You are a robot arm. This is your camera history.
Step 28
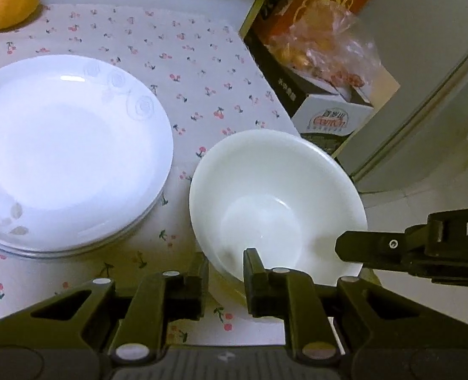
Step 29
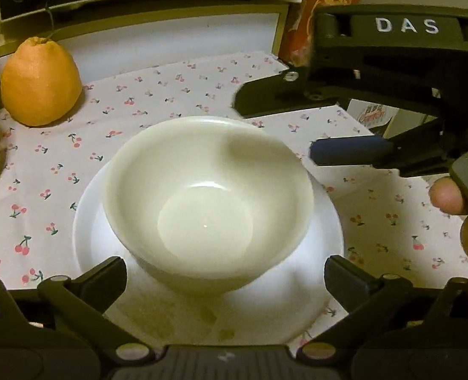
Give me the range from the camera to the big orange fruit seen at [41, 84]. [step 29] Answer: I'd say 25.9 cm.
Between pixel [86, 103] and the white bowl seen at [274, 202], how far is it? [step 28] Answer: Around 17.7 cm, point to point.
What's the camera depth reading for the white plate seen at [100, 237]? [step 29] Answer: About 19.1 cm.
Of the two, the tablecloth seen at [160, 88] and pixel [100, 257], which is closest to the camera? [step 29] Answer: Pixel [100, 257] is closer.
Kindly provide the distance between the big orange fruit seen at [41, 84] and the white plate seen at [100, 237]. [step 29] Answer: It comes to 18.4 cm.
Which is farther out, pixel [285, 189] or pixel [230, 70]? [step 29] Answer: That would be pixel [230, 70].
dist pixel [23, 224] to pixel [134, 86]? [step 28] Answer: They're about 13.9 cm apart.
